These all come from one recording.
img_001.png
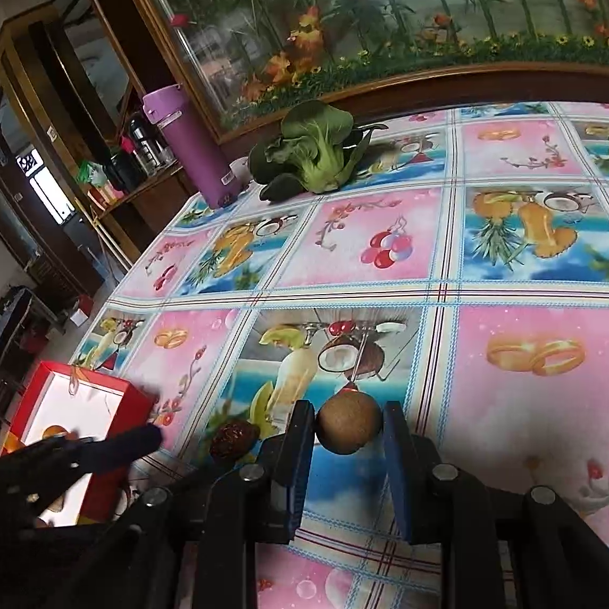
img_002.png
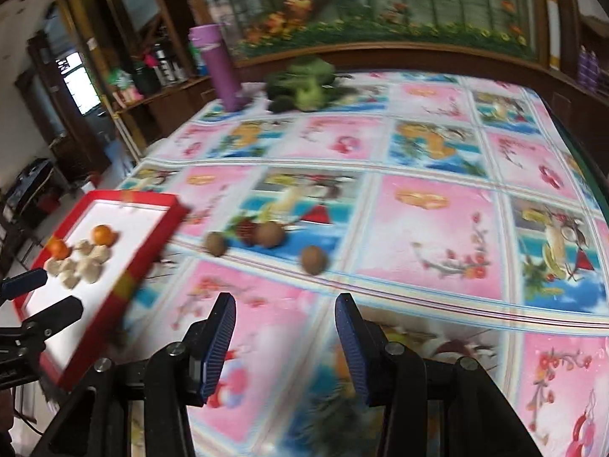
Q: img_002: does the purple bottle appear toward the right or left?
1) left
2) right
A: 1) left
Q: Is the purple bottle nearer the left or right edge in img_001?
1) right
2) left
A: 2) left
